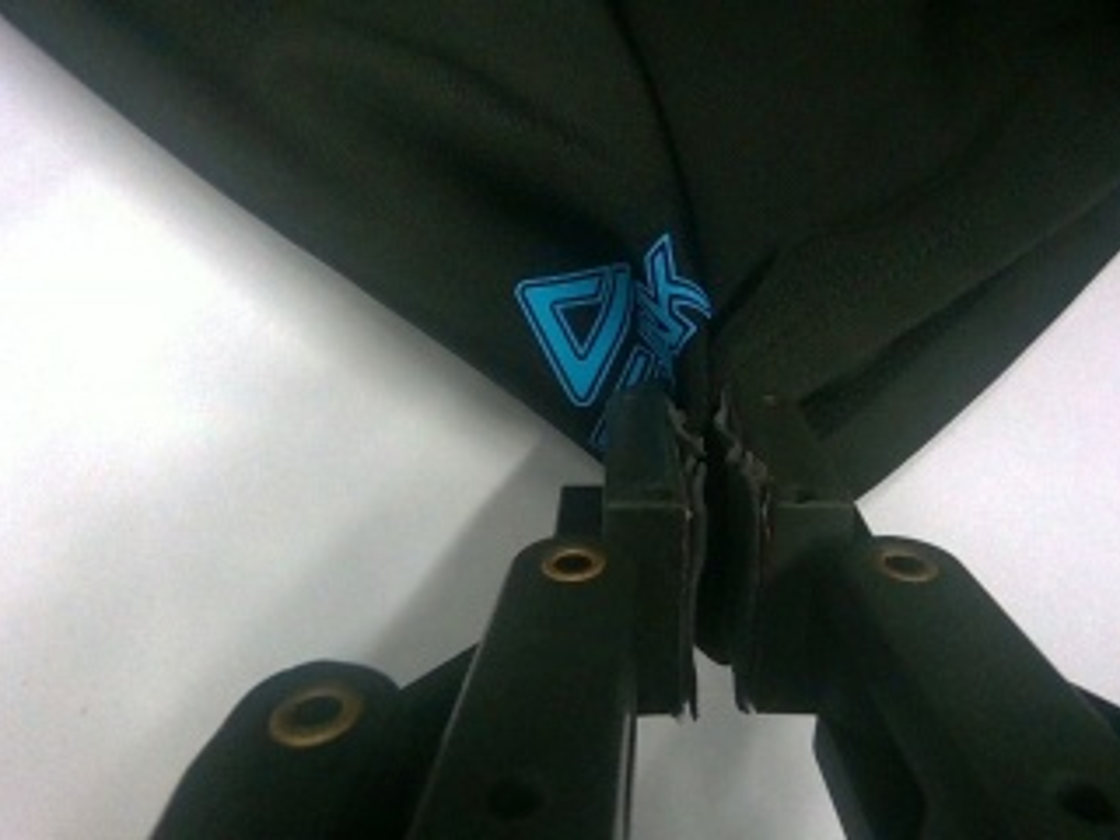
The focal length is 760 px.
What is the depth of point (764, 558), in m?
0.078
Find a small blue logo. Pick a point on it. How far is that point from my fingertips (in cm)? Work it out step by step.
Where the fingertips would meet: at (687, 470), depth ≈ 11.4 cm
Small blue logo: at (603, 316), depth ≈ 11.0 cm
Forward = object depth - fingertip depth = 11.0 - 11.4 = -0.4 cm
Right of the fingertips ≈ -1.2 cm
Down from the fingertips ≈ -2.2 cm
Total distance = sqrt(forward^2 + right^2 + down^2) = sqrt((-0.4)^2 + (-1.2)^2 + (-2.2)^2) = 2.5 cm
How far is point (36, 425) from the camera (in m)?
0.115
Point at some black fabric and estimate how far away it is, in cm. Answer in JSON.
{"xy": [897, 162], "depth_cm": 13.8}
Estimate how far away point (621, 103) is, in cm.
12.8
